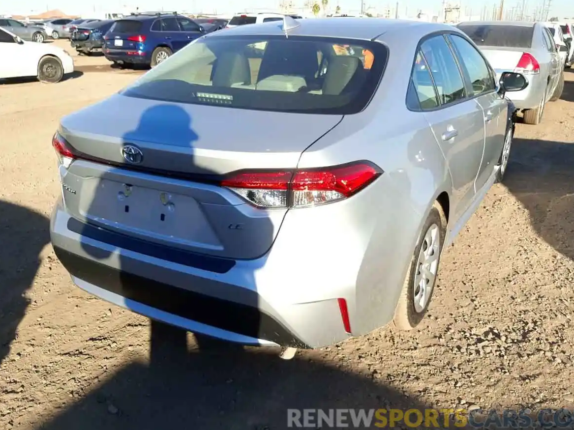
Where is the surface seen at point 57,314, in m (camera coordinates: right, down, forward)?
(-1.40, 0.60, 3.29)

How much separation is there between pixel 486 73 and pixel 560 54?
26.8 ft

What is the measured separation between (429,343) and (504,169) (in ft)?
11.0

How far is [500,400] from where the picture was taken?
255cm

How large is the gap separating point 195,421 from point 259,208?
108 cm

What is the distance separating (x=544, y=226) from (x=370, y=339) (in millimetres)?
2419

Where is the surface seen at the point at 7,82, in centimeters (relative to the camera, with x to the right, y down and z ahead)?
(-730, -346, 1411)

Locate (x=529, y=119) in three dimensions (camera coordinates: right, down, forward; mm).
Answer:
(3964, -1557, 8676)

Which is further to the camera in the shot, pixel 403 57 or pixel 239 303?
pixel 403 57

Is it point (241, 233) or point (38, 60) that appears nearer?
point (241, 233)

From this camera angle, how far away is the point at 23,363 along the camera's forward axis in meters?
2.86

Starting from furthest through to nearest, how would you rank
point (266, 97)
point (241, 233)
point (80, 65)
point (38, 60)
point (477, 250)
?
point (80, 65)
point (38, 60)
point (477, 250)
point (266, 97)
point (241, 233)

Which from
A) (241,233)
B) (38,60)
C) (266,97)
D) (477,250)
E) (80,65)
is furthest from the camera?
(80,65)

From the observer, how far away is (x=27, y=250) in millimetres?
4052

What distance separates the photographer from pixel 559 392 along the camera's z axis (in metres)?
2.59

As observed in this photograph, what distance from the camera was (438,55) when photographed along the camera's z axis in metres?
3.39

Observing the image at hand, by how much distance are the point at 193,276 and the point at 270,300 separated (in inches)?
13.5

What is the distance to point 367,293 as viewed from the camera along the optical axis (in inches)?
90.4

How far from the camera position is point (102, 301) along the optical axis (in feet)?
11.2

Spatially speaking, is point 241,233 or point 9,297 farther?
point 9,297

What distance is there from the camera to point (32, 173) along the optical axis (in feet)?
19.2

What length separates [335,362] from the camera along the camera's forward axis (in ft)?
9.30

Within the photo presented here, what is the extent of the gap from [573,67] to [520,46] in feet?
50.6
